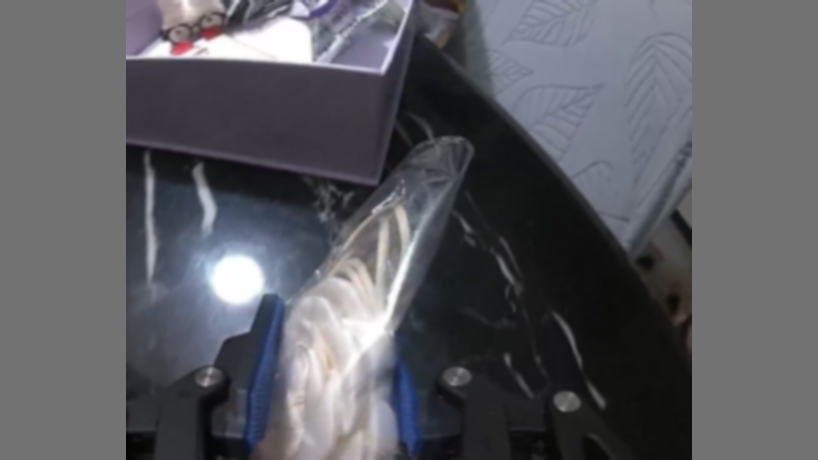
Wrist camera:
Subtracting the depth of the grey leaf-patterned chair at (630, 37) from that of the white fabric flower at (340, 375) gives -9.3 in.
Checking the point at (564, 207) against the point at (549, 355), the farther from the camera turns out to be the point at (564, 207).
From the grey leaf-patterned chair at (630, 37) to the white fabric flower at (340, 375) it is 17.2 in.
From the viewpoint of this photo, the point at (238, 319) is 4.9 in away.
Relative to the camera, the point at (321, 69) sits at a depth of 4.9 in.
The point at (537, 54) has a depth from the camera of 16.2 in.
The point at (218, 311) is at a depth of 4.9 in.
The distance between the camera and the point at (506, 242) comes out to 6.4 in.
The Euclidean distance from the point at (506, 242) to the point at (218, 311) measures 4.8 in.
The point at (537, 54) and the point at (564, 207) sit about 12.5 in from each other.
